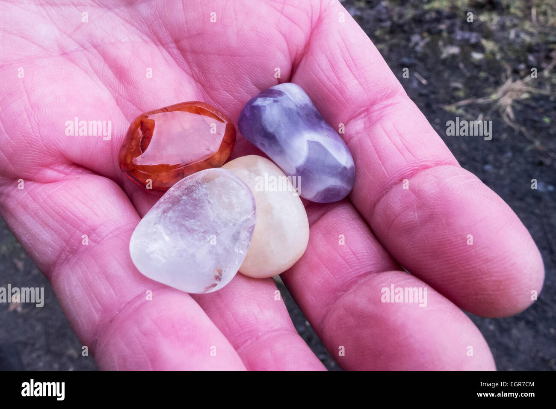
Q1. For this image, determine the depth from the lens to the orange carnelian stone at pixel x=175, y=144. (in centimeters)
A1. About 12.9 cm from the camera.

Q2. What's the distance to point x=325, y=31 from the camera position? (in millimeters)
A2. Roughly 141 mm.

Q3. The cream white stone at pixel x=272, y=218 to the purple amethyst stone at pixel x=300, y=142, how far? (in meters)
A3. Roughly 0.016 m.

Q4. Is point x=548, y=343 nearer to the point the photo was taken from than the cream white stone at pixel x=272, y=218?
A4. No

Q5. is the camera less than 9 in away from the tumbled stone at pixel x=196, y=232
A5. Yes

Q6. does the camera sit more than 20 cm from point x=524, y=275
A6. No

